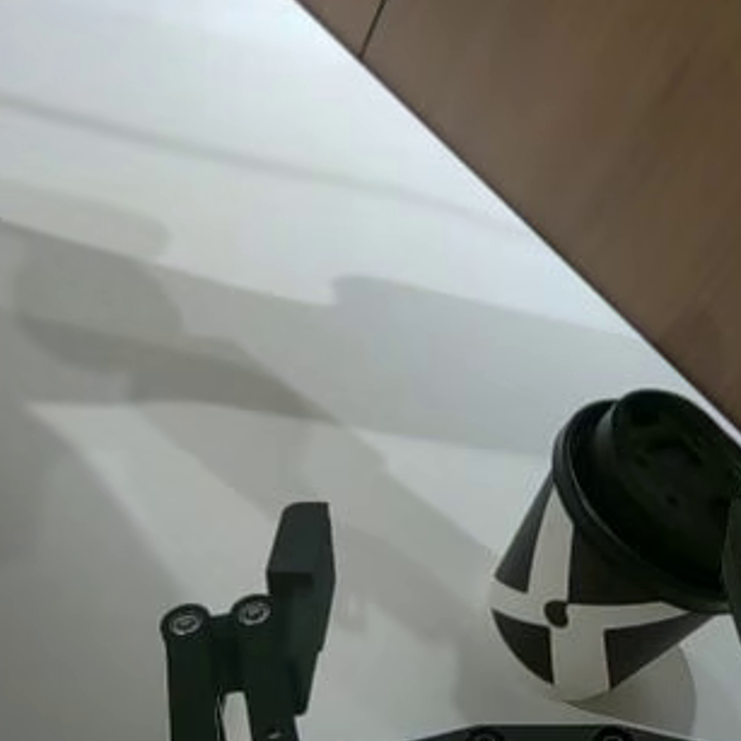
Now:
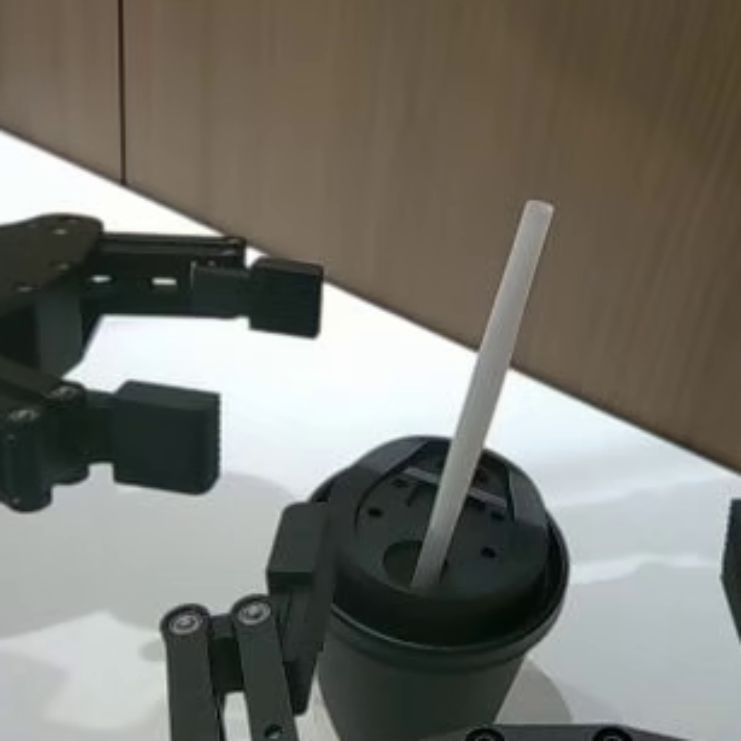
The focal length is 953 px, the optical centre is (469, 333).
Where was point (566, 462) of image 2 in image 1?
hidden
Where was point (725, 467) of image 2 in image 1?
out of view
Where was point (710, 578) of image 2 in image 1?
out of view
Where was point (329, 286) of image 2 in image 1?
[518, 222]
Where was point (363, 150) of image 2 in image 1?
[605, 112]
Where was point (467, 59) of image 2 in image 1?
out of view
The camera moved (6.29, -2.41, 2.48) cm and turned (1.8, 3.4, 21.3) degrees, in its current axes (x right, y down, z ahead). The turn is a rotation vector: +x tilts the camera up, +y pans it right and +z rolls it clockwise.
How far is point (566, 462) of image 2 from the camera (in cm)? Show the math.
Match in image 1: hidden, so can't triangulate
Depth by eye ≈ 51.0 cm
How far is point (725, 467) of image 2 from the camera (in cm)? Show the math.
Match in image 1: out of view, so can't triangulate
Depth by eye ≈ 53.3 cm
